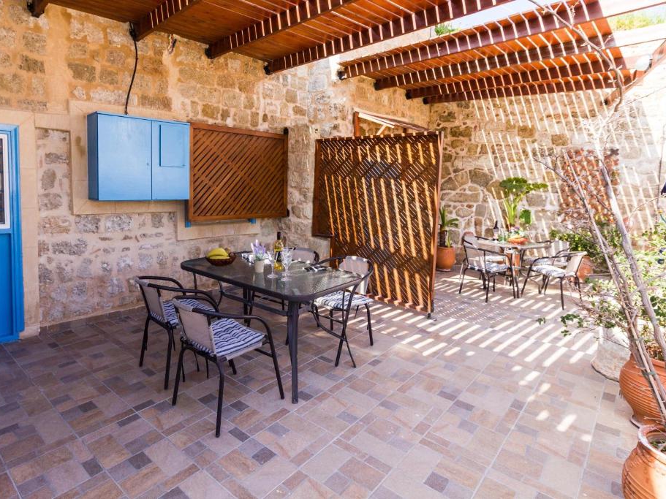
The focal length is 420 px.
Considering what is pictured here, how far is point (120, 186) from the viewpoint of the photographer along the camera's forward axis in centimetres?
429

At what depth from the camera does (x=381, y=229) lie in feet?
18.3

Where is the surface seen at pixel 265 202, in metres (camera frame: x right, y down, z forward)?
(-0.98, -0.68, 6.06)

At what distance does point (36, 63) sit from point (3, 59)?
253mm

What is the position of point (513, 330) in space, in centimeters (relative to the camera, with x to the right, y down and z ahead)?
(202, 91, 478)

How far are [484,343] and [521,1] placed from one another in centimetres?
335

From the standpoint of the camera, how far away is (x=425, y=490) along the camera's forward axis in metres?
2.24

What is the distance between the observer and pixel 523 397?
3269mm

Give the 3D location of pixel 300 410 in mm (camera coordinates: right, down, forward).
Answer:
(-227, 1127, 2940)

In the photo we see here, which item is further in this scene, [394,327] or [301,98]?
[301,98]

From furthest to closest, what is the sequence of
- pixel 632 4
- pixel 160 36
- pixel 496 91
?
pixel 496 91, pixel 160 36, pixel 632 4

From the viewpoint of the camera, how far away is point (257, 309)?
5116 millimetres

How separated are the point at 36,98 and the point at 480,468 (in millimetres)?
4767

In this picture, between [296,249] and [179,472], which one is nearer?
[179,472]

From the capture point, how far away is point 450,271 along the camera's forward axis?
25.7 feet

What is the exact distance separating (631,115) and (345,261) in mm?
5598

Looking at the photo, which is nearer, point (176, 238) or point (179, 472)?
point (179, 472)

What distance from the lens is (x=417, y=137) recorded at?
5.04 meters

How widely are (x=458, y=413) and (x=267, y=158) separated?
169 inches

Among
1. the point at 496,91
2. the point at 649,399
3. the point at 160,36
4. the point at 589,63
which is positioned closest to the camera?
the point at 649,399

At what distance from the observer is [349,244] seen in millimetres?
5873

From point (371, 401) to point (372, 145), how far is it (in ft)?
11.4

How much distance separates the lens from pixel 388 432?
8.97ft
